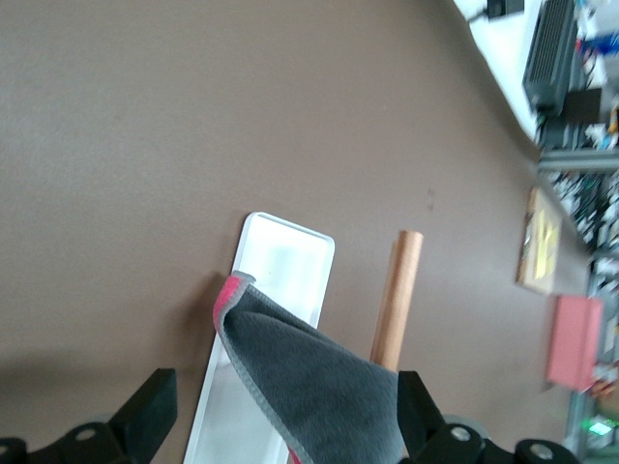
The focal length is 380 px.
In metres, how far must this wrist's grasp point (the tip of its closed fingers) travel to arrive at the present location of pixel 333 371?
0.043

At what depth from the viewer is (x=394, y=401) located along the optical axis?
187 millimetres

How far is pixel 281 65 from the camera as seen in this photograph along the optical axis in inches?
12.15

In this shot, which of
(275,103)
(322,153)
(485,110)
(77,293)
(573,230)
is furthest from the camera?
(573,230)

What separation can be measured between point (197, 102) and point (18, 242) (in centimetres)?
13.6

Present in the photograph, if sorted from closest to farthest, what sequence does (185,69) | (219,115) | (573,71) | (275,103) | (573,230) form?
(185,69), (219,115), (275,103), (573,71), (573,230)

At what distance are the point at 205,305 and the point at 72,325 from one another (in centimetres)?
8.7

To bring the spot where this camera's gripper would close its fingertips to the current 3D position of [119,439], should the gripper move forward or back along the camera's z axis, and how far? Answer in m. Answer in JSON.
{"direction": "back", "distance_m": 0.055}

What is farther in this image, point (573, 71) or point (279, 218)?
point (573, 71)

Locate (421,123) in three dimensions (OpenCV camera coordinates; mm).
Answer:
(142, -147, 487)

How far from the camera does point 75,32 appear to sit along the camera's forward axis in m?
0.202

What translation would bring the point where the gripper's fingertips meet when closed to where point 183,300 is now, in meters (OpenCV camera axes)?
(-0.081, -0.017, 0.099)

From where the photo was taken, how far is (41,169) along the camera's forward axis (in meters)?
0.196

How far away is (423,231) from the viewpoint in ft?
1.703

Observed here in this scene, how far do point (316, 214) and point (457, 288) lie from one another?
379 millimetres

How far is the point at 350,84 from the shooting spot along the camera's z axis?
0.375m

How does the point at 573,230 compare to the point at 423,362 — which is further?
the point at 573,230

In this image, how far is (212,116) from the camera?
26.7 cm

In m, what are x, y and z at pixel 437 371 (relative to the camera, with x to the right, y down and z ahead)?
(0.201, 0.217, 0.598)

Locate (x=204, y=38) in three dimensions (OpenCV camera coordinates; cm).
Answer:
(-7.4, -13.7, 25.6)

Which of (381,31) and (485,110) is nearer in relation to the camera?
(381,31)

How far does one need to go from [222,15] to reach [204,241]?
0.161 metres

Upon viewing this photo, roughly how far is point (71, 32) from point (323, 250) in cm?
24.6

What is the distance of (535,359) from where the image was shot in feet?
3.700

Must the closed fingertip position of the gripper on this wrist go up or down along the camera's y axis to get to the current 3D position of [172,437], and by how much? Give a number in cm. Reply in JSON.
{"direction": "down", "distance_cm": 8.2}

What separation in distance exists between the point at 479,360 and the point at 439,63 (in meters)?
0.562

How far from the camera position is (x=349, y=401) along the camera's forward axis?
7.29 inches
